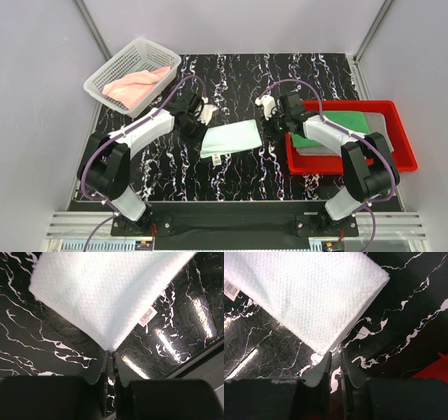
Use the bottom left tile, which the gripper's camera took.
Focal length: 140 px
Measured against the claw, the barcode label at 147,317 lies right.
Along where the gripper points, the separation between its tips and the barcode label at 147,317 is 72 mm.
